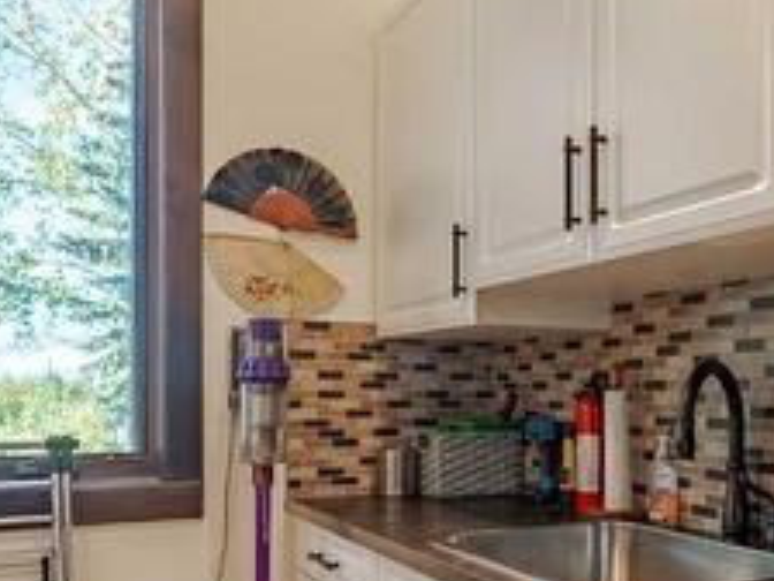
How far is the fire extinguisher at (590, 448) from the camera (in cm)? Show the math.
Endpoints: (588, 382), (587, 515)
Real size ≈ 32.1 cm
Size in pixels = √((588 − 587)² + (515 − 382)²) = 133 px
Focal length ≈ 850 px
Depth = focal length × real size / size in pixels = 850 × 32.1 / 133 = 205.2 cm
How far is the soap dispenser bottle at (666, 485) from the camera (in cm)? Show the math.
Endpoints: (664, 434), (664, 525)
Real size ≈ 20.0 cm
Size in pixels = 525 − 434 = 91 px
Depth = focal length × real size / size in pixels = 850 × 20.0 / 91 = 186.8 cm
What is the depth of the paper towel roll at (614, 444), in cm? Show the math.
Endpoints: (617, 388), (616, 515)
Real size ≈ 29.7 cm
Size in pixels = √((617 − 616)² + (515 − 388)²) = 127 px
Depth = focal length × real size / size in pixels = 850 × 29.7 / 127 = 198.8 cm
